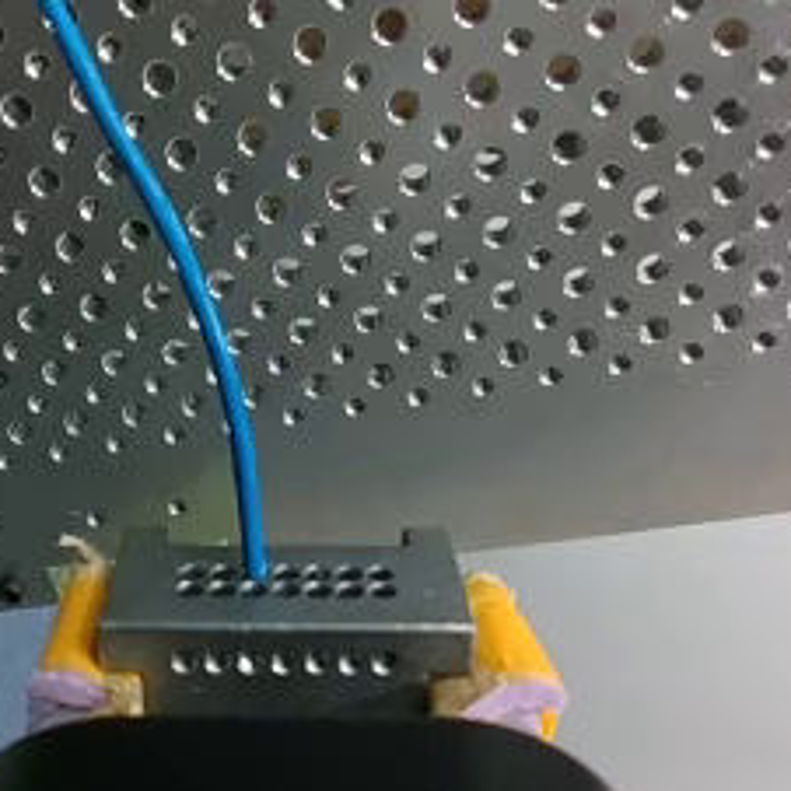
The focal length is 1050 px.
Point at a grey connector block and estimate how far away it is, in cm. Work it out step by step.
Pixel: (281, 607)
Opposite edges: (103, 621), (470, 621)
Size in pixels = 470 - 103 = 367 px
Actual size ~ 3.9 cm
Depth = focal length * actual size / size in pixels = 1050 * 3.9 / 367 = 11.2 cm
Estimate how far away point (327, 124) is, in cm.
27.7
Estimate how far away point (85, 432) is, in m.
0.342
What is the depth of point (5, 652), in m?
0.525
